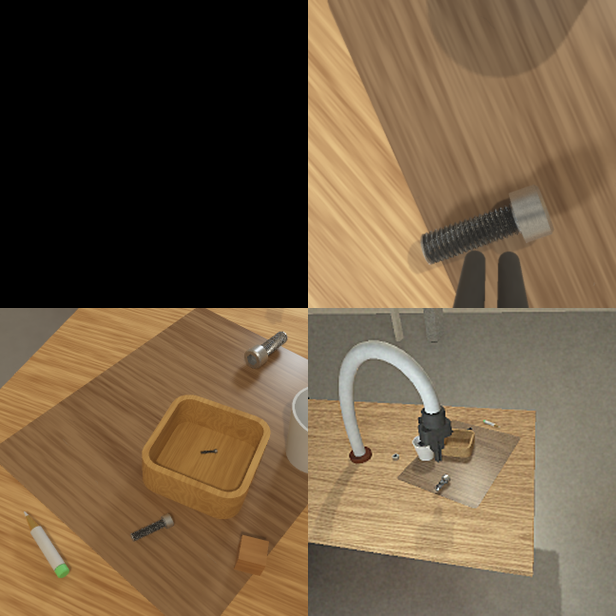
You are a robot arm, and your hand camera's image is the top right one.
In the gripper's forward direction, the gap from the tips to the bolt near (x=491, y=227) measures 0.097m.
